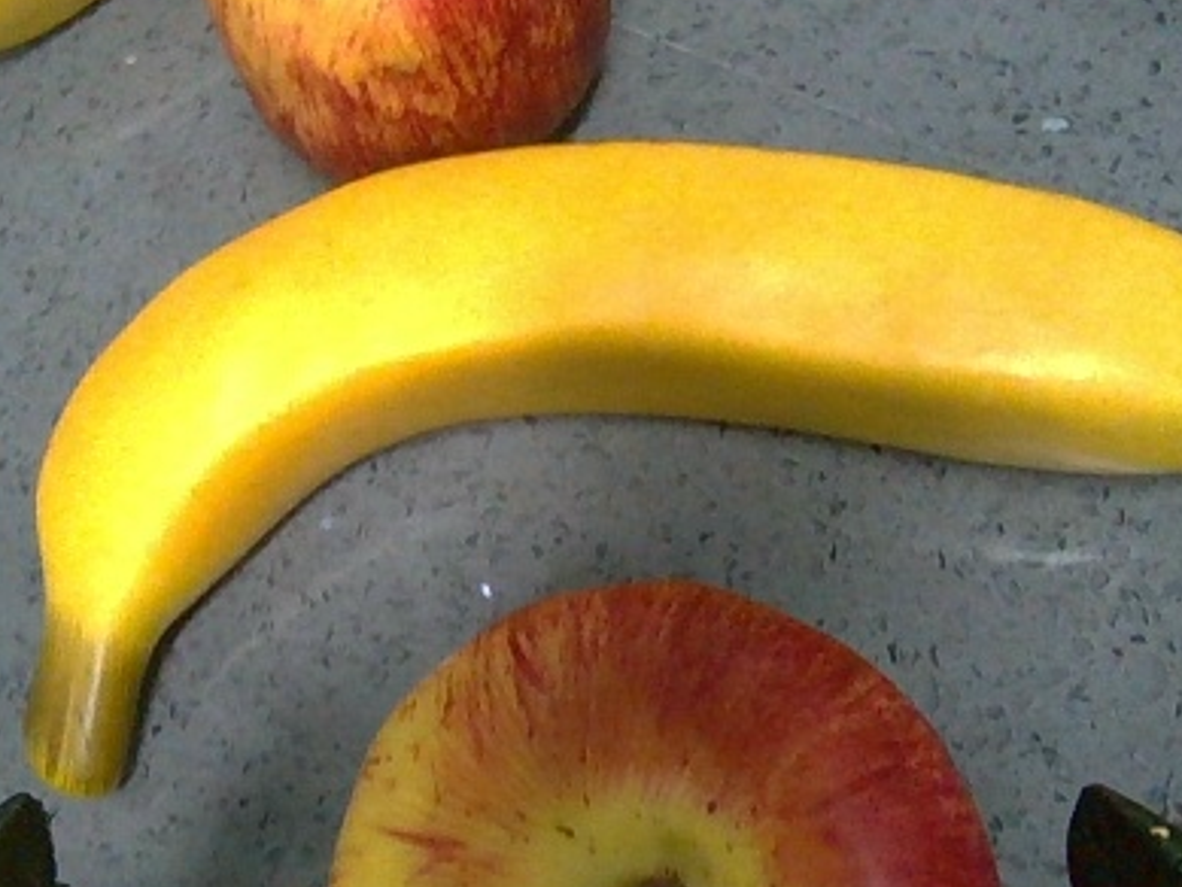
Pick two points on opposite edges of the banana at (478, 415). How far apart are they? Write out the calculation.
Physical size ≈ 16.4 cm
Endpoints: (41, 541), (1150, 222)
Size in the image = √((1150 - 41)² + (541 - 222)²) = 1154 px
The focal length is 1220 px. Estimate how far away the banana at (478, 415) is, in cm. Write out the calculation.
Distance from the camera = focal length × physical size / size in the image = 1220 × 16.4 / 1154 = 17.3 cm
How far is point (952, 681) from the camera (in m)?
0.174
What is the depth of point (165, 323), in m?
0.187
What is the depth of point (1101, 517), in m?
0.177
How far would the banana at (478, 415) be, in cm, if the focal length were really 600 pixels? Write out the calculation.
Distance from the camera = focal length × physical size / size in the image = 600 × 16.4 / 1154 = 8.5 cm
